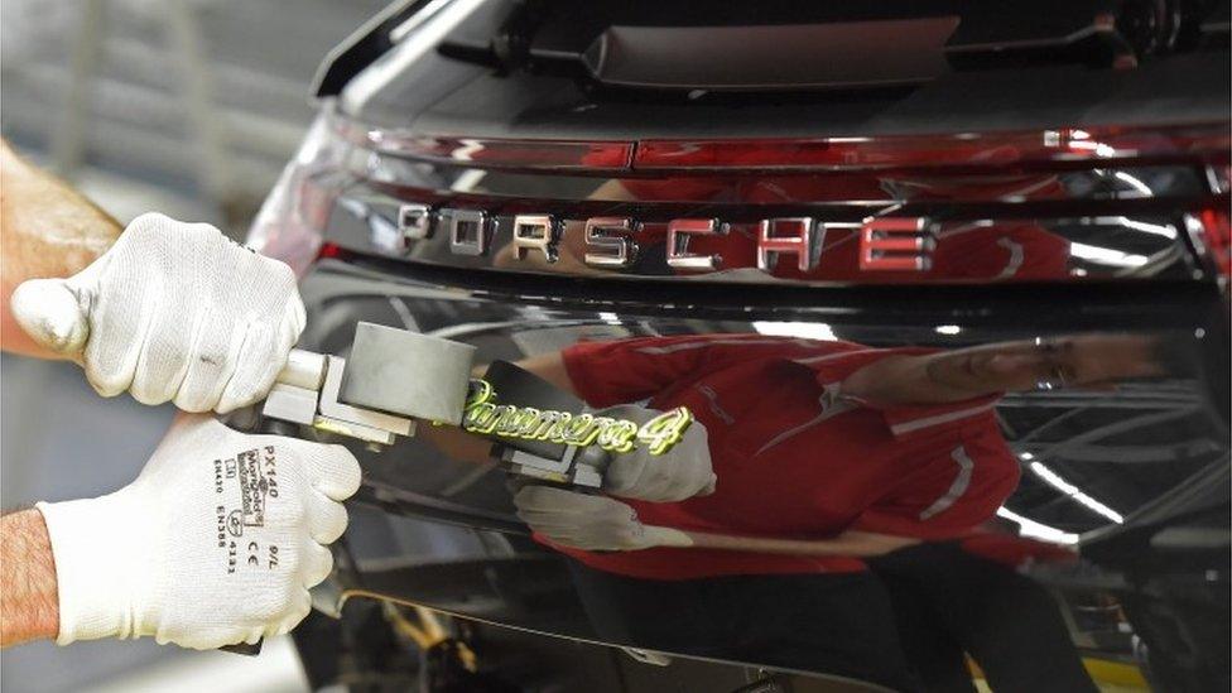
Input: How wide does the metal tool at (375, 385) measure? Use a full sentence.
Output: The width of the metal tool at (375, 385) is 0.08 meters.
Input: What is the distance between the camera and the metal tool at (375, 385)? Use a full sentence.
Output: The metal tool at (375, 385) sits 1.47 meters from the camera.
